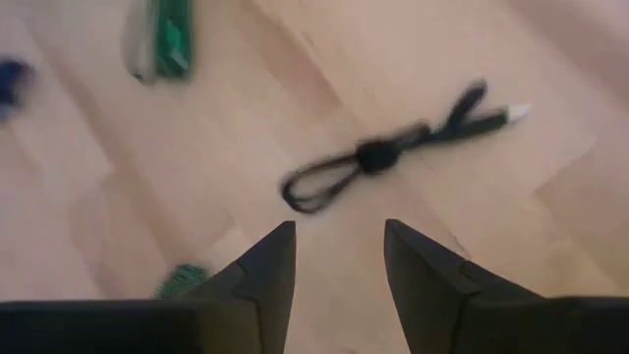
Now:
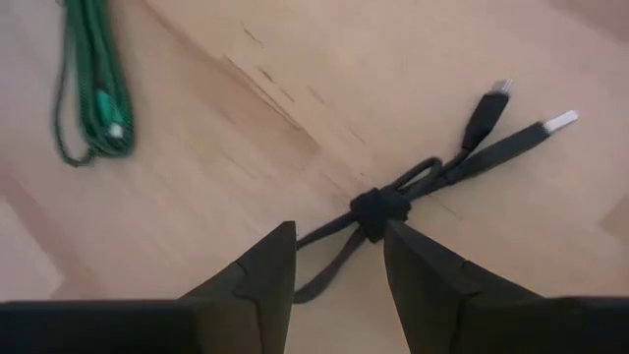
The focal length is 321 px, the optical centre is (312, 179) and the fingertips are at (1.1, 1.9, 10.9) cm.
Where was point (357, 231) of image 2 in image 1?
[357, 168]
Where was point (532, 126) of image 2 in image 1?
[498, 116]
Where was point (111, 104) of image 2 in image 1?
[177, 37]
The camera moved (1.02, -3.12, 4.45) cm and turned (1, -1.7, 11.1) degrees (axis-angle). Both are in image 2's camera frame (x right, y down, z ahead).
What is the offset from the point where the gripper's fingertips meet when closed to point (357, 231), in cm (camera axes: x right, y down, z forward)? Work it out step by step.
Match in image 1: (357, 168)
Lens distortion: small
Corrected for the turn = (357, 168) rotated by (-1, 1.7, -11.1) degrees = (364, 164)
Parallax in y = 164 - 231 = -67 px
Pixels from centre = 164 - 179 = -15 px
Depth = (focal length * move down - pixels from centre * move ahead) / parallax = (321 * (-3.12) - (-15) * 4.45) / (-67) = (-1001.52 - (-66.75)) / (-67) = -934.77 / (-67) = 14.0 cm
Right of the camera = (x - centre x) * depth / focal length = (357 - 312) * 14.0 / 321 = 2.0 cm
Down from the camera = (y - centre y) * depth / focal length = (231 - 179) * 14.0 / 321 = 2.3 cm
From the fingertips = (right, down, depth) - fingertips = (2.0, 2.3, 14.0) - (1.1, 1.9, 10.9) = (0.9, 0.4, 3.1) cm
Is that point where the fingertips would close? no
